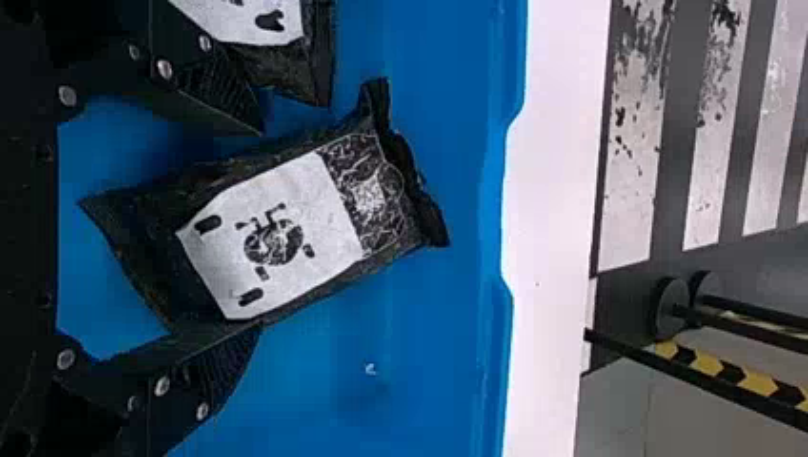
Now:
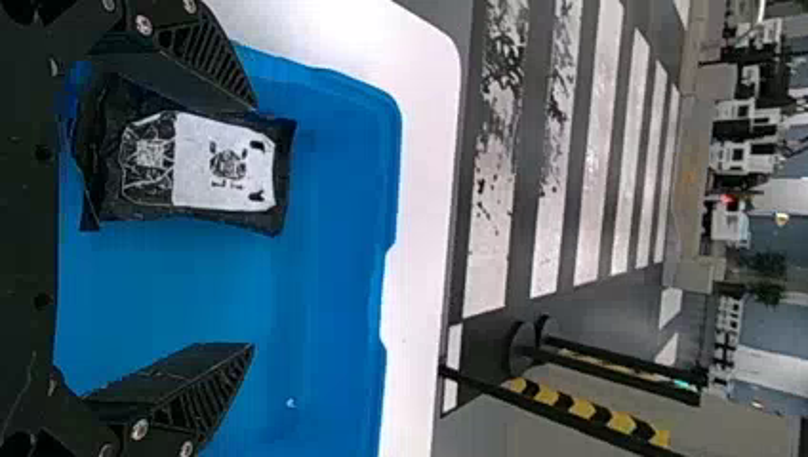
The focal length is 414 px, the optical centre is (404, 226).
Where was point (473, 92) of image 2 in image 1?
out of view
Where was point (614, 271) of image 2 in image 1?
[801, 218]
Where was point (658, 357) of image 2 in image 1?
out of view
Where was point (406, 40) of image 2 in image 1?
out of view
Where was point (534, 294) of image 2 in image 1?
[688, 245]
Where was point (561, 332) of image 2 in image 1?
[724, 291]
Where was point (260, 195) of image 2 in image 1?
[278, 20]
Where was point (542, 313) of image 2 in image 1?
[698, 268]
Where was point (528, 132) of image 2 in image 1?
[684, 44]
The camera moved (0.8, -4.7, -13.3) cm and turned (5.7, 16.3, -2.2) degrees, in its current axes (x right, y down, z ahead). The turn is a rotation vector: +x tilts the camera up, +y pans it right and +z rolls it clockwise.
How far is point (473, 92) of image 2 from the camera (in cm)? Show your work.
Same point in image 1: out of view, so can't triangulate
Depth ≈ 185.0 cm
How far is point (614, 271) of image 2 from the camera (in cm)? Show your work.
Same point in image 1: (801, 218)
Lens distortion: small
Without the rotation = (801, 218) rotated by (-5.7, -16.3, 2.2) degrees = (620, 268)
Shift in x = 620 − 614 = 6 px, too small to triangulate
Depth ≈ 385.1 cm
